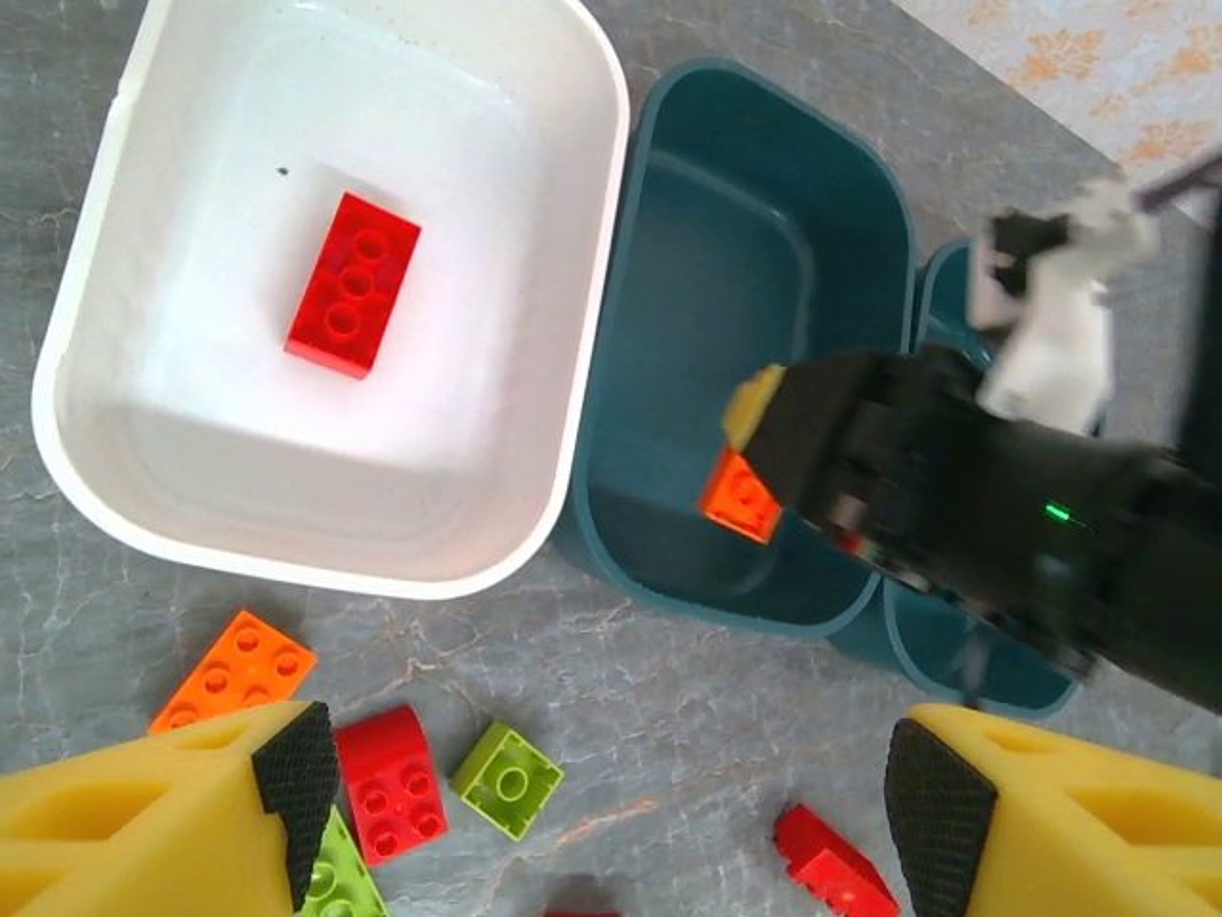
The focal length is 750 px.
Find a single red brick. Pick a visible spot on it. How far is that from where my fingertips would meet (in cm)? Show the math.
Where the fingertips would meet: pixel (611, 738), depth ≈ 9.4 cm
Single red brick: pixel (354, 274), depth ≈ 28.7 cm
Forward = object depth - fingertip depth = 28.7 - 9.4 = 19.3 cm
Right of the fingertips ≈ -9.6 cm
Down from the fingertips ≈ -10.6 cm
Straight-line distance = √(forward² + right² + down²) = √(19.3² + (-9.6)² + (-10.6)²) = 24.0 cm
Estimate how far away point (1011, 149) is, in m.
0.545
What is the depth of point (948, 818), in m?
0.079
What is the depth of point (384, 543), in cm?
30.0
